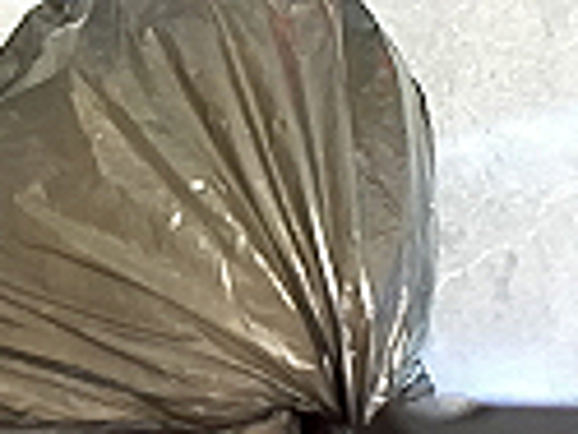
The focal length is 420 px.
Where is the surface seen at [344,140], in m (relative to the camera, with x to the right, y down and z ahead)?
(0.017, -0.023, 0.131)

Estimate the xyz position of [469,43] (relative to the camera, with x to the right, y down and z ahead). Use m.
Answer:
(0.248, -0.241, 0.607)

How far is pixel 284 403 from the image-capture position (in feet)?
0.363

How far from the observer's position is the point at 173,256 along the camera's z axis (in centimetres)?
11.5

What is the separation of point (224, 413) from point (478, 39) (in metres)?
0.653

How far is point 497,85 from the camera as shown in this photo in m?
0.635

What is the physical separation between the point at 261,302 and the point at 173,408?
0.038 meters

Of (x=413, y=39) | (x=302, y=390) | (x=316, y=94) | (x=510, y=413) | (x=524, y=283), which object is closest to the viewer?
(x=510, y=413)

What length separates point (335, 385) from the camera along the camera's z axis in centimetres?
11.2

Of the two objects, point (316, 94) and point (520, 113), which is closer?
point (316, 94)

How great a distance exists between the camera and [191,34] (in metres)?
0.133

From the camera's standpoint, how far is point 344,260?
11.9 centimetres

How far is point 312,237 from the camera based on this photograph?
0.390ft

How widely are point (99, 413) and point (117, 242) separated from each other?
0.159ft

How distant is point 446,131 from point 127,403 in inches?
21.84

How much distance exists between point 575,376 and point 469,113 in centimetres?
46.8

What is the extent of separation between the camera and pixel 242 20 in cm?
13.3

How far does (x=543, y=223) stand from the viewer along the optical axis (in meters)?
0.685

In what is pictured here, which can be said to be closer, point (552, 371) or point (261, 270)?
point (261, 270)

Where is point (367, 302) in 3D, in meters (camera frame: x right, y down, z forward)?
(0.021, 0.024, 0.118)

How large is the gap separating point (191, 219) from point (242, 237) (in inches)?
0.61

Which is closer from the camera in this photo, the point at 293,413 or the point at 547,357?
the point at 293,413

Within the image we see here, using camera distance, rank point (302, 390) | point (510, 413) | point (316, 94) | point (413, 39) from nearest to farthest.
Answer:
point (510, 413), point (302, 390), point (316, 94), point (413, 39)
